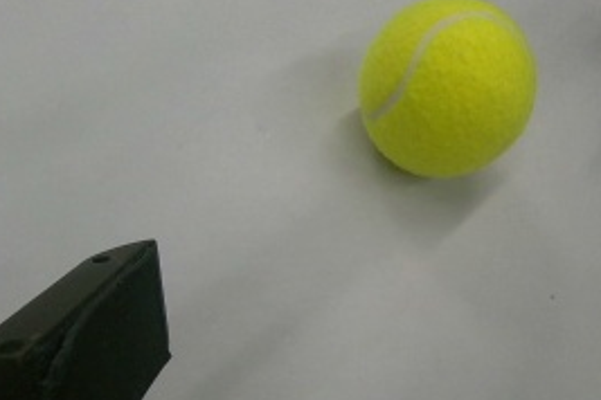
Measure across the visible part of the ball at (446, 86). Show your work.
Real size ≈ 6.3 cm
Opposite edges: (359, 86), (536, 86)
Size in pixels = 536 - 359 = 177 px
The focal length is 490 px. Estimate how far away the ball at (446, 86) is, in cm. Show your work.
Depth = focal length × real size / size in pixels = 490 × 6.3 / 177 = 17.4 cm
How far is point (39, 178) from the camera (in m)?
0.167
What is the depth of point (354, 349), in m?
0.174
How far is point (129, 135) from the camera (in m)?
0.182
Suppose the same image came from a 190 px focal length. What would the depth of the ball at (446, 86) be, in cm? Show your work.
Depth = focal length × real size / size in pixels = 190 × 6.3 / 177 = 6.8 cm
